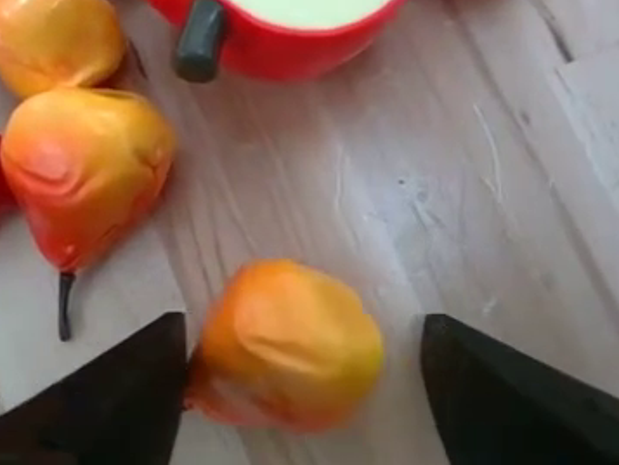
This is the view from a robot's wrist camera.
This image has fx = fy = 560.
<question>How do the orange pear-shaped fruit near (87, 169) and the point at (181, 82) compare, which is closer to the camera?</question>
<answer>orange pear-shaped fruit near (87, 169)</answer>
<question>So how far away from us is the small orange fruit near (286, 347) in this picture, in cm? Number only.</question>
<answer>8.8</answer>
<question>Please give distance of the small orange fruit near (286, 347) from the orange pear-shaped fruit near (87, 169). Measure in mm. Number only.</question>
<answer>45</answer>
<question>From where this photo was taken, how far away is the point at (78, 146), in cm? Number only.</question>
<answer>9.1</answer>
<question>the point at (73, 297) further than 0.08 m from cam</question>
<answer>Yep.</answer>
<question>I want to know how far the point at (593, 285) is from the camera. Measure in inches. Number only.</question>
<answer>4.5</answer>
